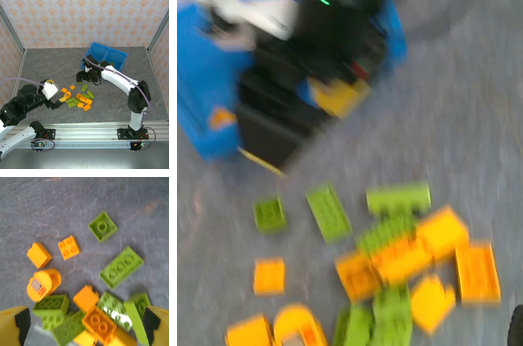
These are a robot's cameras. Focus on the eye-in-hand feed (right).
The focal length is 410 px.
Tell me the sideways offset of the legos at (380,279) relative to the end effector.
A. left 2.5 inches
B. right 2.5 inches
B.
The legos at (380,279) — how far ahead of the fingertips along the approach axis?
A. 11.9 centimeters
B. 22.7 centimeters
B.
